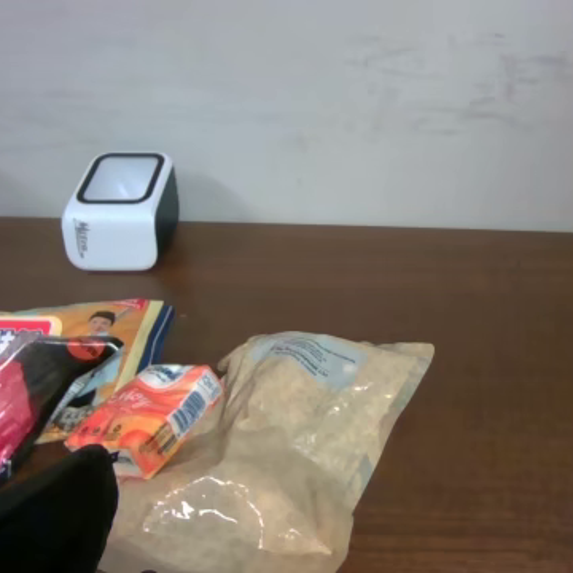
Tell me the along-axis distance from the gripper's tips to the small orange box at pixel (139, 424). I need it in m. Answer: 0.146
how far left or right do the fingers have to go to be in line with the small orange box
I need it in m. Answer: left: 0.121
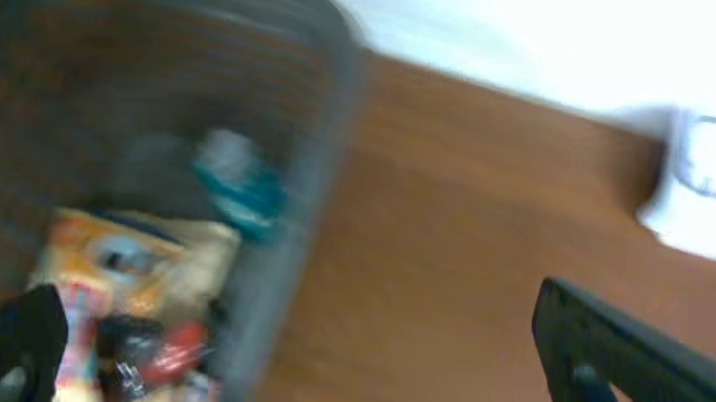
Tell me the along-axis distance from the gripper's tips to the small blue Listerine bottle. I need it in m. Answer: 0.281
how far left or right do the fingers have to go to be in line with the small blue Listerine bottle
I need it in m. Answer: left: 0.055
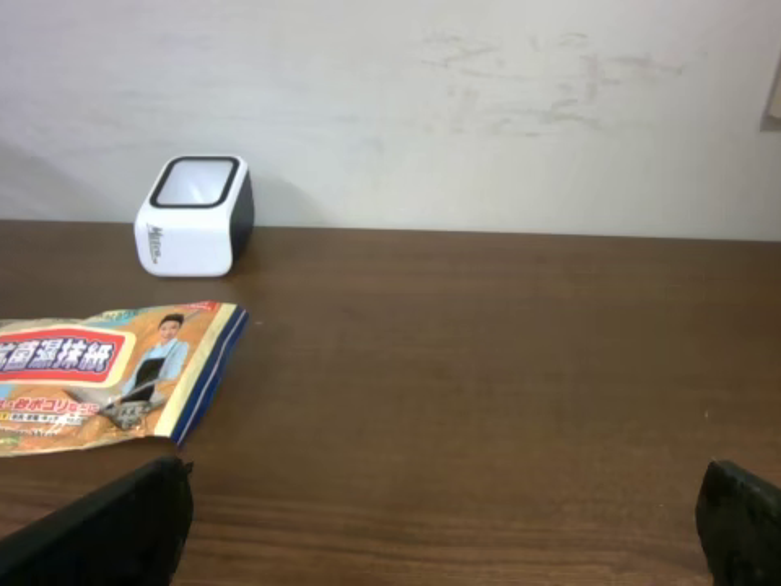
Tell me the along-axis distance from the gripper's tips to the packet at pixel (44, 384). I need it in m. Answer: 0.199
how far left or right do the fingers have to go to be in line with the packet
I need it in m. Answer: left: 0.250
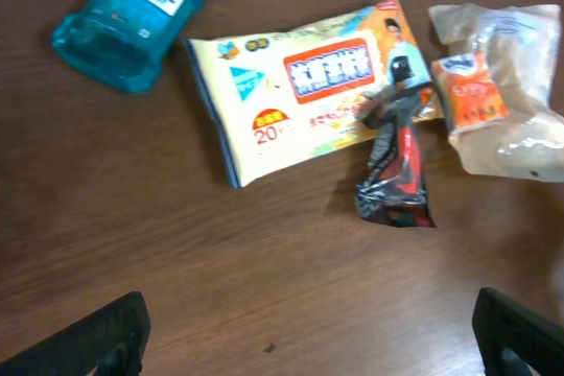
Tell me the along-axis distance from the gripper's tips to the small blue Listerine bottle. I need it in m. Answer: 0.229
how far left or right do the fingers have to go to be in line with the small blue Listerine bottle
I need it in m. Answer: left: 0.165
